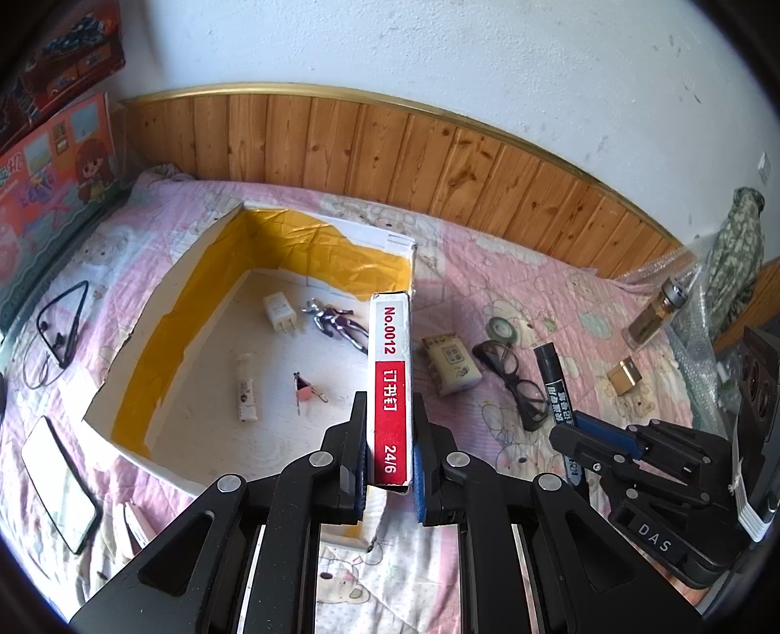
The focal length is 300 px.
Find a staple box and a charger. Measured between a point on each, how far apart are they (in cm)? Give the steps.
Staple box: at (390, 390), depth ~ 9.5 cm
Charger: at (279, 312), depth ~ 35.0 cm
Gap across the image ~ 13.5 cm
Depth gap = 35.0 - 9.5 = 25.5 cm
Straight-line distance = sqrt(gap across the image**2 + depth gap**2) = sqrt(13.5**2 + 25.5**2) = 28.9 cm
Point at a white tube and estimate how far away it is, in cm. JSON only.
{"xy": [246, 398], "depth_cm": 28.7}
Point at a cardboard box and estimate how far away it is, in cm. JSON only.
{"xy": [161, 429], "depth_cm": 24.0}
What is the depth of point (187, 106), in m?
0.407
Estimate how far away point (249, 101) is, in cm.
42.3
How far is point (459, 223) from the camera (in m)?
0.623
